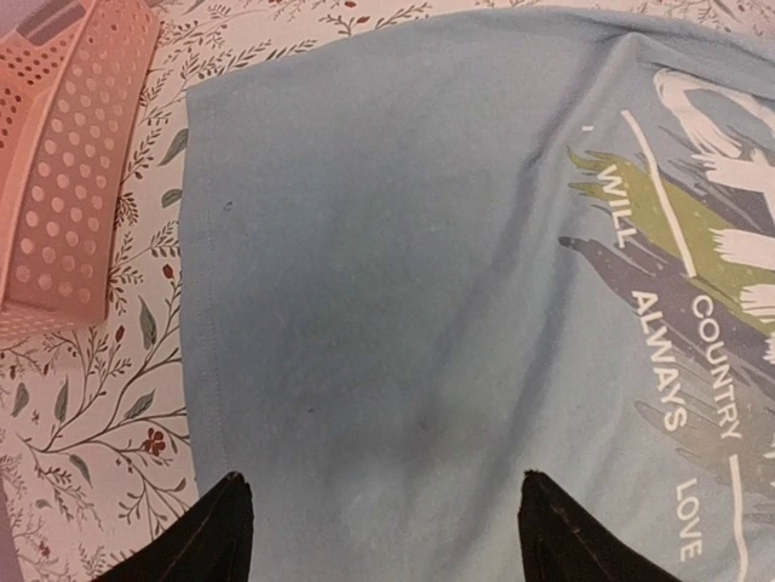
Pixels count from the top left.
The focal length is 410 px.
Q: How far ahead along the tool axis is the clothing seen at [477, 235] from the TCP?
A: About 11.8 cm.
Q: Sideways and up-down adjustment to point the claw at the clothing seen at [477, 235]?
A: Right 4.3 cm, then up 2.7 cm.
Q: my fingertips and the pink perforated plastic basket seen at [74, 61]: how far apart?
A: About 28.7 cm.
